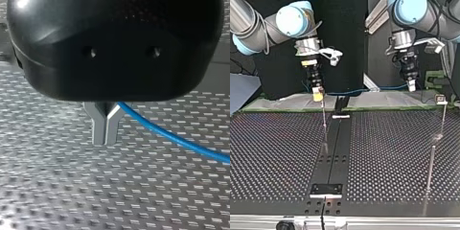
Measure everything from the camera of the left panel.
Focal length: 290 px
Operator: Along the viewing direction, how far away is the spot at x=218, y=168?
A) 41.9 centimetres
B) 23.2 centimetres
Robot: A
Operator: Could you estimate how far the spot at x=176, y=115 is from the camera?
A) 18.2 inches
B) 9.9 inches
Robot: A
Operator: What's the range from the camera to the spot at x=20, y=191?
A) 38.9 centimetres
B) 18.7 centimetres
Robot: A
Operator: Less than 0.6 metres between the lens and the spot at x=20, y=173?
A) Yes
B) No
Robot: A
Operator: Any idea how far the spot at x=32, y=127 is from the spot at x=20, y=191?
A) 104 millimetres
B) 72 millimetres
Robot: A
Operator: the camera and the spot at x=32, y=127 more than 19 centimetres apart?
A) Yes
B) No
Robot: A
